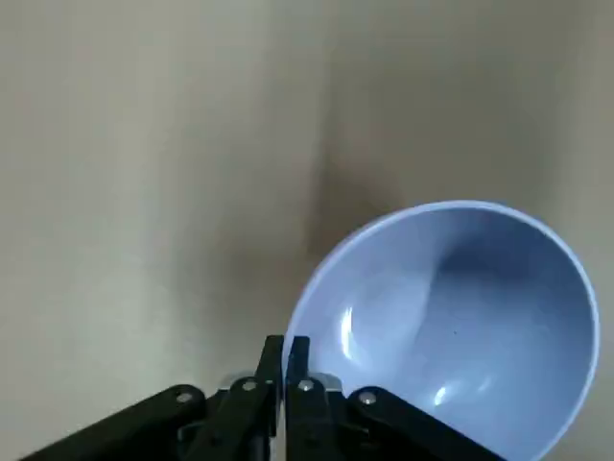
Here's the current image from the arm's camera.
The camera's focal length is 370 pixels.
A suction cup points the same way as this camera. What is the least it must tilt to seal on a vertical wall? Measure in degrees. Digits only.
82
